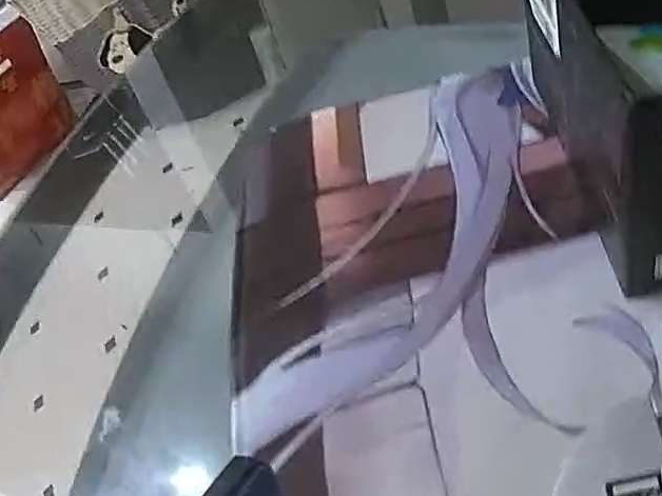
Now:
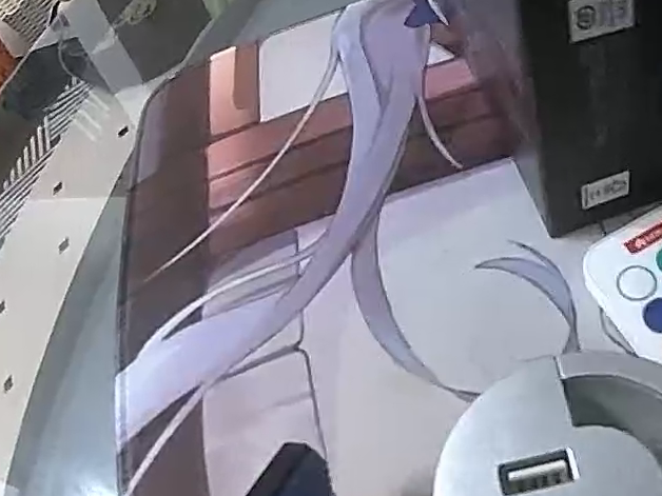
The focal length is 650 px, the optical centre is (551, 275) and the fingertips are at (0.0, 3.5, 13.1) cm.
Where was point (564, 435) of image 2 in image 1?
[658, 459]
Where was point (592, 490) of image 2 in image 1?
out of view
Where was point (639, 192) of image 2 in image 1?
out of view
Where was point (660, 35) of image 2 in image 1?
out of view
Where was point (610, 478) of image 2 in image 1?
out of view
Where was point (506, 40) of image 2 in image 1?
[611, 141]
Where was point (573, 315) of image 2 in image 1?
[656, 366]
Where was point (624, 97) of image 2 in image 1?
out of view
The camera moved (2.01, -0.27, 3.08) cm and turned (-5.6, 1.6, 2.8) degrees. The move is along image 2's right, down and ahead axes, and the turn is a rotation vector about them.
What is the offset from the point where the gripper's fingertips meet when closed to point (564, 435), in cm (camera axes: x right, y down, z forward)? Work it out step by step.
Match in image 1: (658, 459)
Lens distortion: small
Corrected for the turn = (658, 459) rotated by (5.6, -1.6, -2.8) degrees = (644, 387)
Shift in x = 644 - 564 = 80 px
Pixels from centre = 644 - 551 = 93 px
Depth = (focal length × move right - pixels from centre × move ahead) / shift = (650 × 2.01 - 93 × 3.08) / 80 = (1306.5 - 286.44) / 80 = 1020.06 / 80 = 12.8 cm
Right of the camera = (x - centre x) × depth / focal length = (564 - 551) × 12.8 / 650 = 0.3 cm
Down from the camera = (y - centre y) × depth / focal length = (435 - 275) × 12.8 / 650 = 3.2 cm
Offset = (right, down, depth) - fingertips = (0.3, 3.2, 12.8) - (0.0, 3.5, 13.1) = (0.3, -0.3, -0.3) cm
Would the fingertips close on that exact spot? yes
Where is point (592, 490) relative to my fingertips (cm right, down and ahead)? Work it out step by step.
Match in image 1: out of view, so can't triangulate
Depth ≈ 11.3 cm
Right of the camera ≈ 0.8 cm
Down from the camera ≈ 3.9 cm
Offset = (right, down, depth) - fingertips = (0.8, 3.9, 11.3) - (0.0, 3.5, 13.1) = (0.8, 0.4, -1.8) cm
Would the fingertips close on that exact spot? yes
